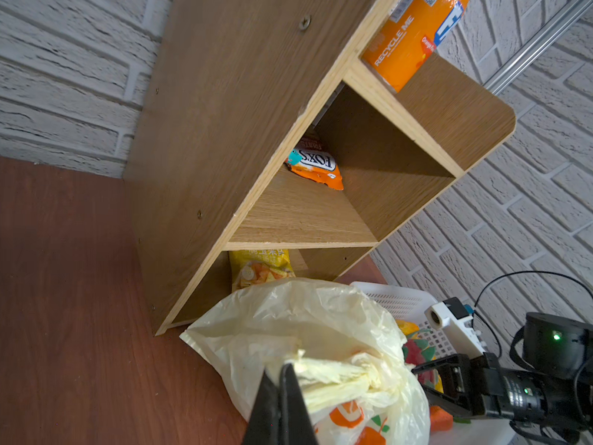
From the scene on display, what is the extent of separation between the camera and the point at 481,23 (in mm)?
547

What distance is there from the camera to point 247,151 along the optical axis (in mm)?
176

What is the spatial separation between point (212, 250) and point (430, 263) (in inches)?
28.47

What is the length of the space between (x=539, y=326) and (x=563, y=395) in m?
0.074

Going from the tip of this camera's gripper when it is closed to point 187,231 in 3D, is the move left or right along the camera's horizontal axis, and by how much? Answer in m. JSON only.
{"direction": "left", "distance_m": 0.099}

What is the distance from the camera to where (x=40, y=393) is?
199 mm

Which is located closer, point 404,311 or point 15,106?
point 15,106

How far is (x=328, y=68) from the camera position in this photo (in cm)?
13.4

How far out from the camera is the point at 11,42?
25.8cm

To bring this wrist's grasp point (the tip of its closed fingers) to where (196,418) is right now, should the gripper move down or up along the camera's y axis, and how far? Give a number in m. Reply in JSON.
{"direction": "down", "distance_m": 0.148}

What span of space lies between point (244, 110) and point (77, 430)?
0.292 m

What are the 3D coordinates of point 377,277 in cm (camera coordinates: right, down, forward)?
(24.0, 15.6, 76.3)

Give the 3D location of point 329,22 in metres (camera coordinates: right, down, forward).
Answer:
(0.017, -0.097, 0.135)

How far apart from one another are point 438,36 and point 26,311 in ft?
1.706

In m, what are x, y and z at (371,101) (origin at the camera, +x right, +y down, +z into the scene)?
(0.047, -0.072, 0.165)

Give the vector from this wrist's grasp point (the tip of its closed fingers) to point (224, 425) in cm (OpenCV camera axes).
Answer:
(-7.5, 16.3, 18.1)

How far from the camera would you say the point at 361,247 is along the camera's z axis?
0.455 meters

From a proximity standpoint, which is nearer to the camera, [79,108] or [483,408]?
[483,408]

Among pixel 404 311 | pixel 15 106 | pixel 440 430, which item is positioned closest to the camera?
pixel 15 106

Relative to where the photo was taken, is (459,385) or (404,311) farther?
(404,311)

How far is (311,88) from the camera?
0.141 meters

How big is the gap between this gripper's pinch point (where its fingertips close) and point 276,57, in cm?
16.7

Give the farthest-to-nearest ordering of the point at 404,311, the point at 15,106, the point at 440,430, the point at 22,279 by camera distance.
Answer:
1. the point at 404,311
2. the point at 440,430
3. the point at 15,106
4. the point at 22,279

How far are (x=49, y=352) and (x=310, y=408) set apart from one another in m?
0.263

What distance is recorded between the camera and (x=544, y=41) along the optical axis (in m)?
0.630

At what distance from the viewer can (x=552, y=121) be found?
61.7cm

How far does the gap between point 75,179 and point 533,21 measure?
950mm
